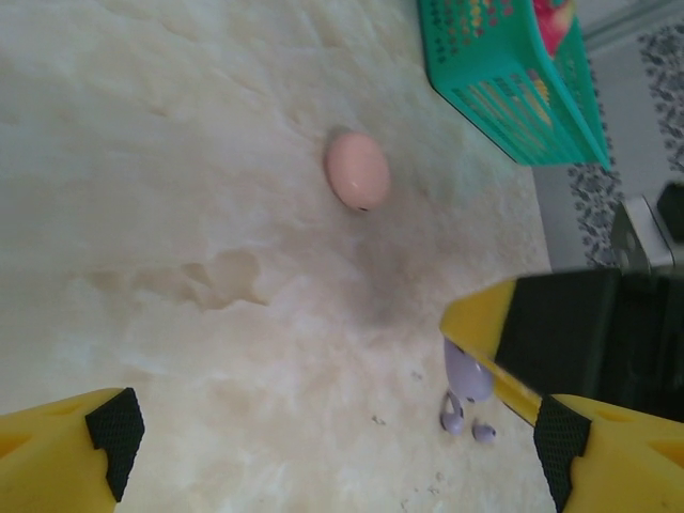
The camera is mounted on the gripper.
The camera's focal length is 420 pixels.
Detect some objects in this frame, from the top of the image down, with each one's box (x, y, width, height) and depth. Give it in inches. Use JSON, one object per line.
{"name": "green plastic basket", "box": [418, 0, 191, 169], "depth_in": 14.1}
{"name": "pink egg", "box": [326, 133, 64, 79], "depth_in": 9.8}
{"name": "purple toy", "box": [440, 339, 56, 102], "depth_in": 7.5}

